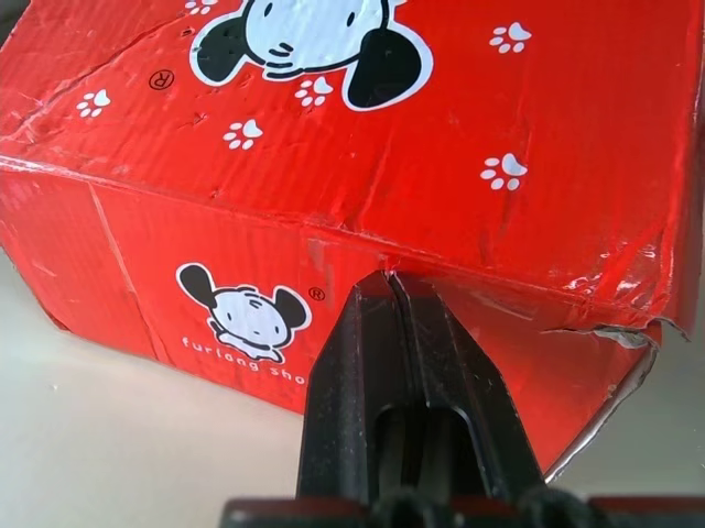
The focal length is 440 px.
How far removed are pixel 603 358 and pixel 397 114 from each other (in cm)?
7.4

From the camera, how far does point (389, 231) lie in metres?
0.098

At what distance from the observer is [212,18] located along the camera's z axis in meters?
0.130

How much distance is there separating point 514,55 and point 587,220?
0.154 feet

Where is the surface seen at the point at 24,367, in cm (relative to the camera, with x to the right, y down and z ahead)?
(-12.4, 3.9, 16.3)

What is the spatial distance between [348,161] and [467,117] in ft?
0.100

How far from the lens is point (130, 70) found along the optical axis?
12.8 cm

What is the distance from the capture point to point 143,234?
119 millimetres

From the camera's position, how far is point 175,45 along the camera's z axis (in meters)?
0.129

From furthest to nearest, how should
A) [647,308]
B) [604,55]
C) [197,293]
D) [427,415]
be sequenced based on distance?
[197,293], [604,55], [647,308], [427,415]

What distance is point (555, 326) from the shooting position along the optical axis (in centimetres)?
9.2

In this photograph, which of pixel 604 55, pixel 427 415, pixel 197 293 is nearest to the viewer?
pixel 427 415

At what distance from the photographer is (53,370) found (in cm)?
16.5

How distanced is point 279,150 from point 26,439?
0.133 m

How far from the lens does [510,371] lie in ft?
0.342

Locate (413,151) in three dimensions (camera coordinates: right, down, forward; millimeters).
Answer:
(15, -28, 103)

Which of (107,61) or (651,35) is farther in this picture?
(107,61)

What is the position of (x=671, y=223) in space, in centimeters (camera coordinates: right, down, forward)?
(6.6, -0.9, 8.7)

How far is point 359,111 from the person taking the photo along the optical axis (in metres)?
0.109

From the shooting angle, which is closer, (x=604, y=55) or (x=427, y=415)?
(x=427, y=415)

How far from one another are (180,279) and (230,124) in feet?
0.155

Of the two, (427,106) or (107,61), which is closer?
(427,106)
